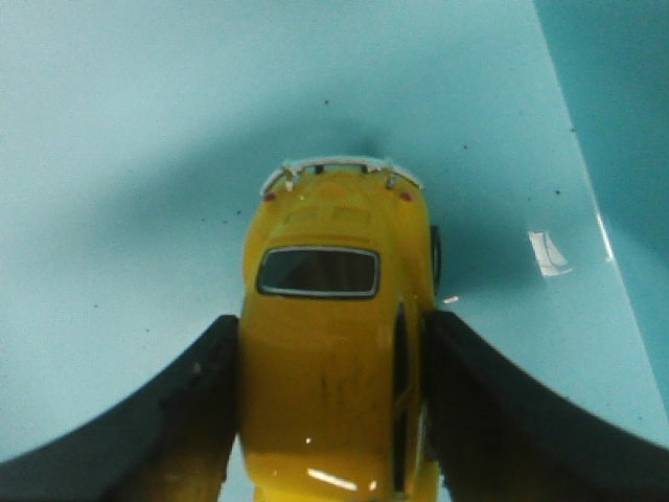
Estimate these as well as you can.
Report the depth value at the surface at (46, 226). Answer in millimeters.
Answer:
158mm
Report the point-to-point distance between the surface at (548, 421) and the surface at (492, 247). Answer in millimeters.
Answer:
92mm
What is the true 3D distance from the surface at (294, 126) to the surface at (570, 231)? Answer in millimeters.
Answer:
89mm
